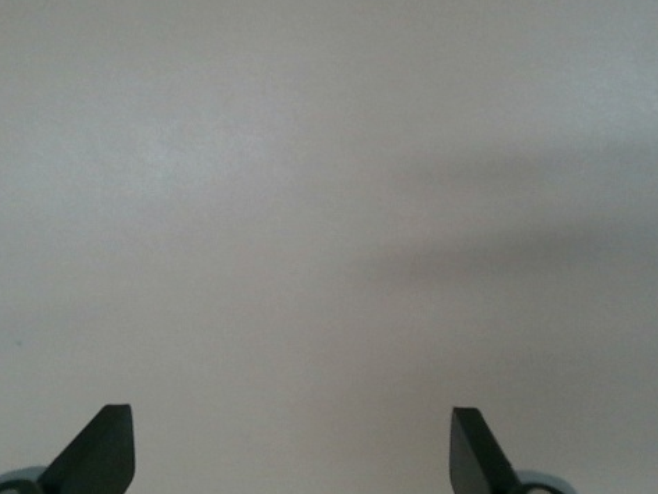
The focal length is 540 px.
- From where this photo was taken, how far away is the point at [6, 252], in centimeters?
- It's roughly 56.1 cm from the lens.
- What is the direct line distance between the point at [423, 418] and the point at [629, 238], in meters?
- Just about 0.273 m.
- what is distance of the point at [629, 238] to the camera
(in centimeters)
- That's 52.3 cm.
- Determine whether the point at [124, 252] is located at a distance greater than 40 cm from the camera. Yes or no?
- yes
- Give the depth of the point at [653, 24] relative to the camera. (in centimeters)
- It's about 48.8 cm away.
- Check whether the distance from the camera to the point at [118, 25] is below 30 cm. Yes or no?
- no
